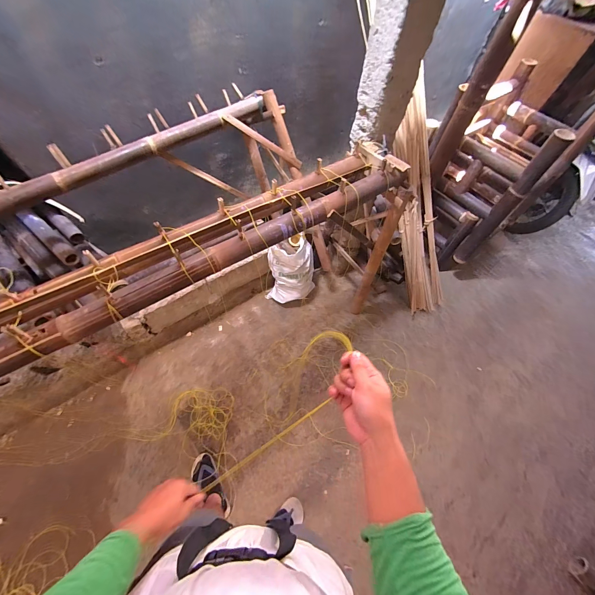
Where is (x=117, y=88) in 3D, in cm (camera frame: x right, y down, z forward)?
(-71.3, -82.7, 109.7)

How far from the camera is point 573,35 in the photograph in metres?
1.516

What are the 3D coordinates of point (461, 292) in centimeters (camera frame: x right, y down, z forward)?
(105.8, -3.0, 178.1)

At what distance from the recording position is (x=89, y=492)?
118.3 cm

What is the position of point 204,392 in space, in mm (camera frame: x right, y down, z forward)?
(-483, 497, 1442)

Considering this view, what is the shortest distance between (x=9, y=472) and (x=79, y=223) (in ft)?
3.718

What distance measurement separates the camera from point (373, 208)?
1698mm

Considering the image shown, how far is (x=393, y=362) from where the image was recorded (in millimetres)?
1578

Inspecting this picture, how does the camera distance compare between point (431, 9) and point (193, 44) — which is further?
point (193, 44)

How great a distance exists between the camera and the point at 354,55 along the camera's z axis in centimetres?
145.5

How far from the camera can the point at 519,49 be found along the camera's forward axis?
1686 mm

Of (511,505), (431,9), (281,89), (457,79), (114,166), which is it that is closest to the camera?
(431,9)

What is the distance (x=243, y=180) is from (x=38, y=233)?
1048 mm

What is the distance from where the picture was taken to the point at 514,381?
1534 millimetres

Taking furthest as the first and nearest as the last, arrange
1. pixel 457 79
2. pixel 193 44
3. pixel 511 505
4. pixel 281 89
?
pixel 457 79
pixel 281 89
pixel 511 505
pixel 193 44

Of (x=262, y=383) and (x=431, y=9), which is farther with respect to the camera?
(x=262, y=383)

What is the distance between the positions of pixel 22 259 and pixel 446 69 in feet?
9.520

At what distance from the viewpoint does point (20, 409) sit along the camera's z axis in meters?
1.234

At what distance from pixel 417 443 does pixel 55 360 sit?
1.752 metres

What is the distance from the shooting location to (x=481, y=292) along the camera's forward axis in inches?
69.93

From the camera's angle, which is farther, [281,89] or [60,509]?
[281,89]

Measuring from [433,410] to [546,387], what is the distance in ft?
2.207

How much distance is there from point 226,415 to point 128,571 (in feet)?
3.281
